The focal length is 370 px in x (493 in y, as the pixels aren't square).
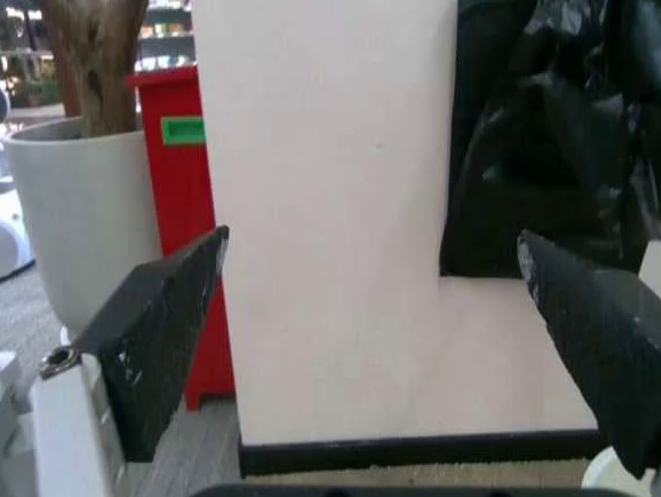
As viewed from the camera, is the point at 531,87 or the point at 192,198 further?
the point at 192,198

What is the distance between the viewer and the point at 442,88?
1.802ft

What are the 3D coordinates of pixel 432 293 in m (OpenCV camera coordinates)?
(0.182, 0.059, 0.648)

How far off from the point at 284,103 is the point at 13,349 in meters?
1.11

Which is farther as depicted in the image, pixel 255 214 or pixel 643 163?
pixel 255 214

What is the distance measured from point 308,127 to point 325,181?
69 mm

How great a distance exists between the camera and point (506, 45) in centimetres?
49.4

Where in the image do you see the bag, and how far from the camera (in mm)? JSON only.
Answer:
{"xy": [562, 111], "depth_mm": 421}

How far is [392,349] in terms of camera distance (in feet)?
2.24

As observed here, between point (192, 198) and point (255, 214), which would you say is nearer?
point (255, 214)

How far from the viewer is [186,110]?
713 millimetres

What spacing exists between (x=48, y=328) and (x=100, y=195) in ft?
2.17

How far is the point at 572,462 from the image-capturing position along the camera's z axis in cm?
73.1

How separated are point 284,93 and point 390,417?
494 mm

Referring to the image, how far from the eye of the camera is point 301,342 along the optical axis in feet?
2.24

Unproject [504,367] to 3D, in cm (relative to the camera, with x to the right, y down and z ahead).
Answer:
(33.1, 16.7, 68.9)

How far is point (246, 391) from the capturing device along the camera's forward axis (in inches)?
28.08

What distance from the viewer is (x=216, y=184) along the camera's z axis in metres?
0.60
